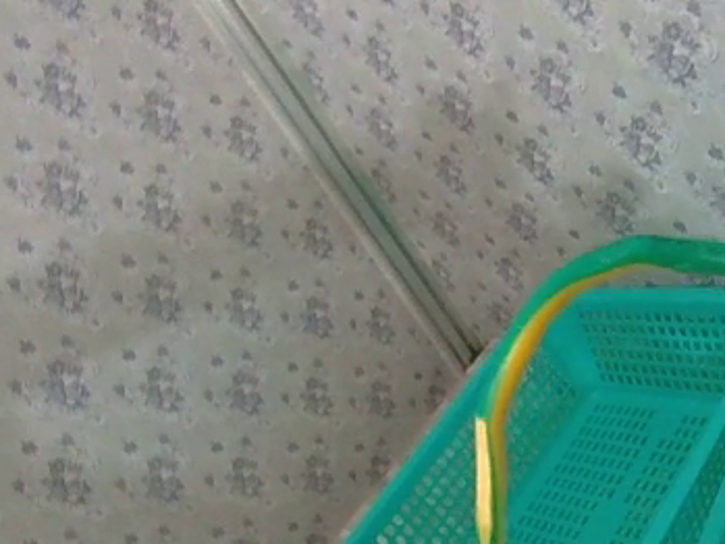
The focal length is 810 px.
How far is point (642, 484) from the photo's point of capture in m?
0.638

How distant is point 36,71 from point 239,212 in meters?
0.216

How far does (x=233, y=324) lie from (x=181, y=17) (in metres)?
0.302

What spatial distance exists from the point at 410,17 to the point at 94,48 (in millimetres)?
290

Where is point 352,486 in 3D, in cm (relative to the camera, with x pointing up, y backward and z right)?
(-24.7, -92.7, -1.1)

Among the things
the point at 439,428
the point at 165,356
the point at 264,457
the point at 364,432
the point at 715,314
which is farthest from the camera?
the point at 364,432

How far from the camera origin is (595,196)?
0.702 metres

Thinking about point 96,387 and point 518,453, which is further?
point 96,387

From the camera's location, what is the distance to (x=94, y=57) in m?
0.787

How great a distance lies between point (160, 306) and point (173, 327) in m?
0.024

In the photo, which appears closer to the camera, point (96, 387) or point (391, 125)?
point (96, 387)

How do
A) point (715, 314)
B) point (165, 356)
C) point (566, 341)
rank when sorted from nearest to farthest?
point (715, 314) < point (566, 341) < point (165, 356)

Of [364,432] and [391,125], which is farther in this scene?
[364,432]

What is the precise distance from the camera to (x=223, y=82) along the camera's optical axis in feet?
2.802

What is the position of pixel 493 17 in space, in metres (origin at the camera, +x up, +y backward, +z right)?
(0.201, -0.649, 0.105)

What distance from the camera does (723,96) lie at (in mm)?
552

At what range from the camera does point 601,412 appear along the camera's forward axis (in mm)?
741

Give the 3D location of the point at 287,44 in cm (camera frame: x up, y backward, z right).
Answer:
(22.7, -85.3, -7.2)

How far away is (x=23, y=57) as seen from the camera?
2.474ft

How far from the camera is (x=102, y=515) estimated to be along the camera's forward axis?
772 millimetres

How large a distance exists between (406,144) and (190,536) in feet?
1.465

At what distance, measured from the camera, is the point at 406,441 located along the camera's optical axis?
0.974 meters

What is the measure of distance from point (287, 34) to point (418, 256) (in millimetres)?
280
